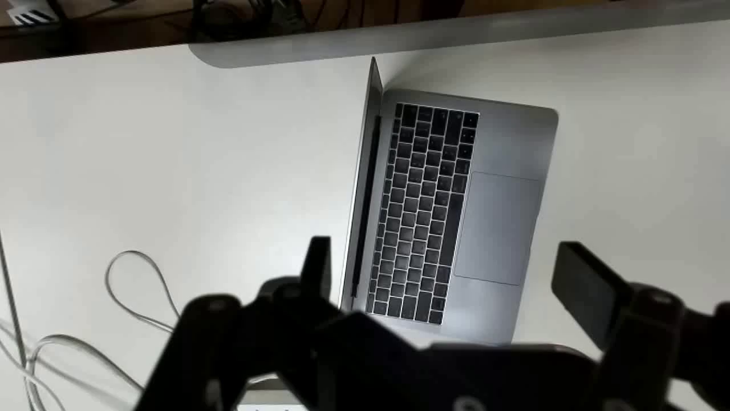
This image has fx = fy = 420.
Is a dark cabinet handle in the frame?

no

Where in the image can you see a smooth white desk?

x=228, y=160

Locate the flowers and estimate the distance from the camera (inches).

I can't see the flowers here.

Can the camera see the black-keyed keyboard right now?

yes

